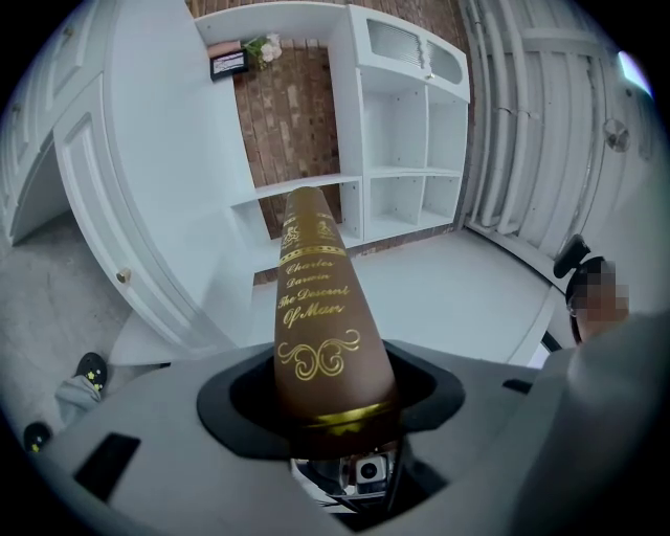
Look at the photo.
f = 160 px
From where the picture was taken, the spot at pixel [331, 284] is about 92 millimetres away.
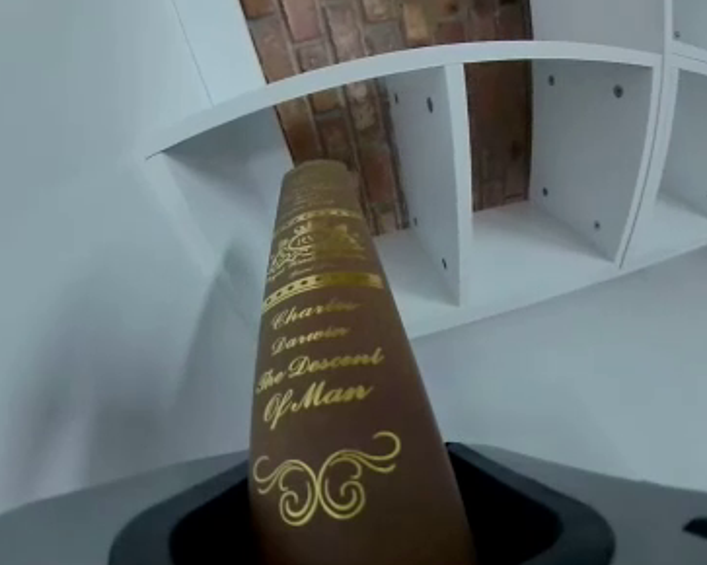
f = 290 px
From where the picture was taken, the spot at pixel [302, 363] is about 87 millimetres away.
